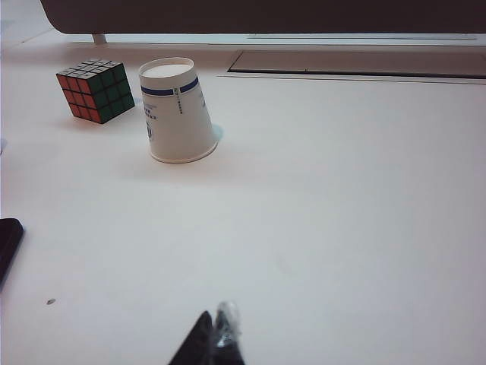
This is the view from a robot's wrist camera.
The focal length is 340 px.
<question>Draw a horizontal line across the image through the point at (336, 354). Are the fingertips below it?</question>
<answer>no</answer>
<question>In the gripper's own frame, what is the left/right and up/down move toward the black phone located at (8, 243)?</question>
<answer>17.8 cm left, then 9.8 cm down</answer>
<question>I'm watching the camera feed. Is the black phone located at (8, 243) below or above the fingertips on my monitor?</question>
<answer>above</answer>
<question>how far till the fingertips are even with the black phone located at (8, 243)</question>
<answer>13.6 cm</answer>
